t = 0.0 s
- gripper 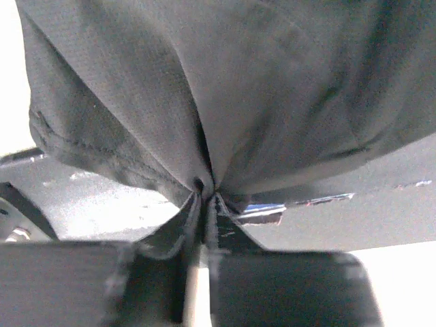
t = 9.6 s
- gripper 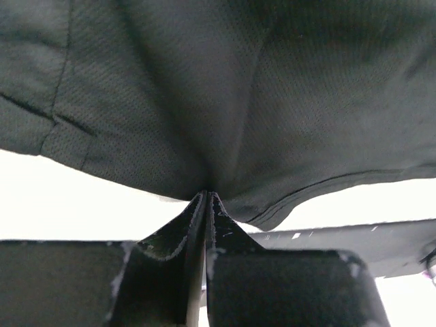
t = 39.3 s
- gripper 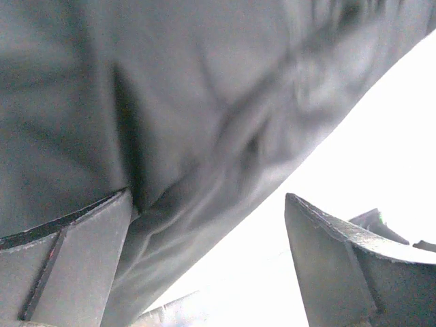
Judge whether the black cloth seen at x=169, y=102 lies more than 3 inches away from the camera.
yes
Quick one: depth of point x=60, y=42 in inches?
about 3.8 inches
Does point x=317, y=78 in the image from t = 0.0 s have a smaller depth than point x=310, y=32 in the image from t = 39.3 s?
yes
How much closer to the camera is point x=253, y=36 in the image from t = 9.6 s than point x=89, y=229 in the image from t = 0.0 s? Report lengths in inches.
3.2 inches
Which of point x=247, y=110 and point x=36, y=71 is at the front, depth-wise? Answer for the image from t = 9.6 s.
point x=36, y=71
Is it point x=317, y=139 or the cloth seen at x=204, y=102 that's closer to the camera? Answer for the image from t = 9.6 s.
the cloth seen at x=204, y=102
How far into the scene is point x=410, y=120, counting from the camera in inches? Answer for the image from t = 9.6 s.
about 5.5 inches
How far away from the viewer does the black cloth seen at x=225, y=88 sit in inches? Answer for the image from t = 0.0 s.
about 4.1 inches
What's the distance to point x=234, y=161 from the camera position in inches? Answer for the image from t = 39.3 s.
about 7.1 inches
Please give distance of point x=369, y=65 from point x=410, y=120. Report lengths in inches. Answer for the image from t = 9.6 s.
about 2.0 inches
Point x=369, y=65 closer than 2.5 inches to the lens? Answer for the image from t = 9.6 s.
no
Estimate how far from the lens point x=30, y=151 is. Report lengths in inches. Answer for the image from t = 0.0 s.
about 5.4 inches
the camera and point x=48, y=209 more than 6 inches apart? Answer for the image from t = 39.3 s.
no
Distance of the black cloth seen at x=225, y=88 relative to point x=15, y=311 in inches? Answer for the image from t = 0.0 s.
about 3.6 inches
